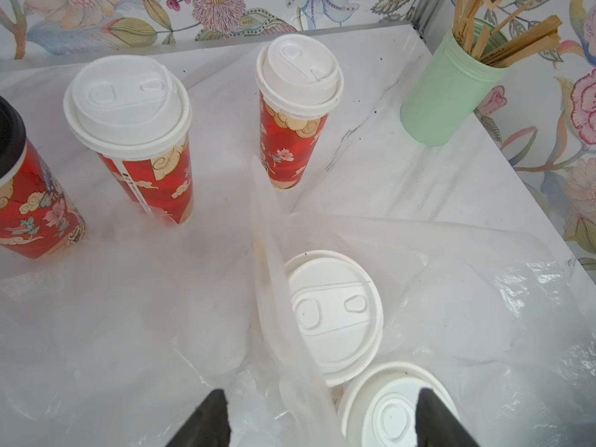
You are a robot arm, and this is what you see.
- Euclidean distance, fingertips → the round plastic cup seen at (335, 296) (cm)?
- 12.1 centimeters
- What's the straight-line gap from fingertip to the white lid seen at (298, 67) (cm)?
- 27.9 centimeters
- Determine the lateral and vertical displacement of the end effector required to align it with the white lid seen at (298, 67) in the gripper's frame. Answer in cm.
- left: 2.3 centimeters and up: 8.7 centimeters
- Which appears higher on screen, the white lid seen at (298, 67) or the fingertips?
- the white lid seen at (298, 67)
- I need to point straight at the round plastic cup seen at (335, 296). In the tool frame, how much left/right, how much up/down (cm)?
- right: 0.8 centimeters and down: 4.6 centimeters
